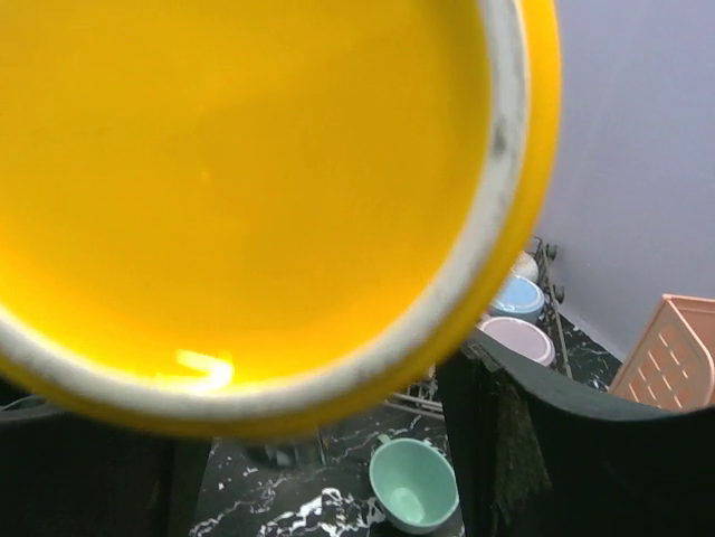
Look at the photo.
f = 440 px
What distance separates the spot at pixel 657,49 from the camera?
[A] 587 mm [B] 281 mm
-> A
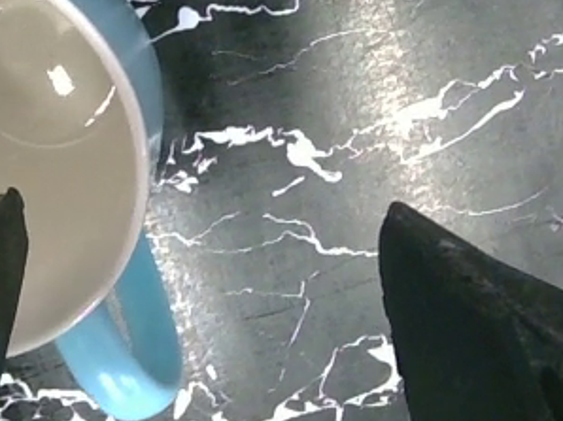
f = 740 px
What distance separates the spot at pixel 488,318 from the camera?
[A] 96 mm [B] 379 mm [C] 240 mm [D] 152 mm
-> A
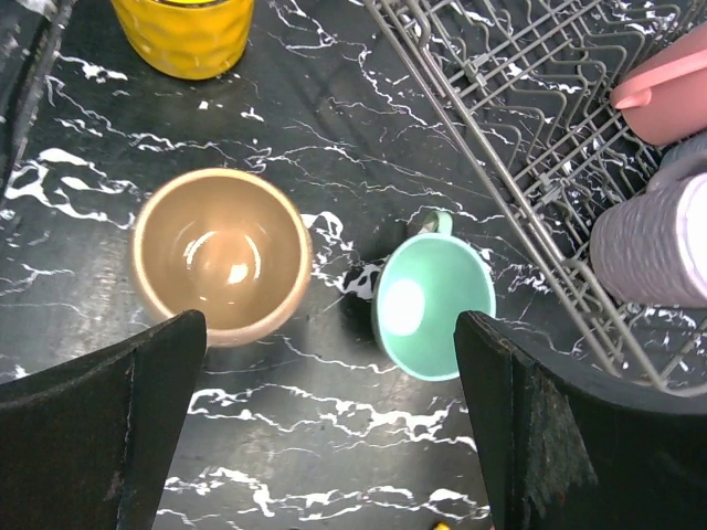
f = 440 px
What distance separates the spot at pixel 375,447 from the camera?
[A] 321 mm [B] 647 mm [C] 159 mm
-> A
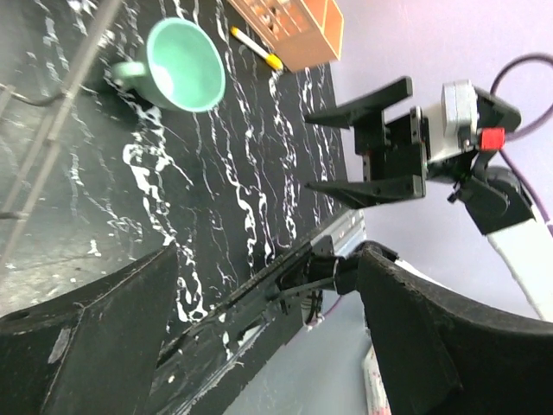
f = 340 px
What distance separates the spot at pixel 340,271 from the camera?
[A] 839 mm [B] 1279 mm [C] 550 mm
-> C
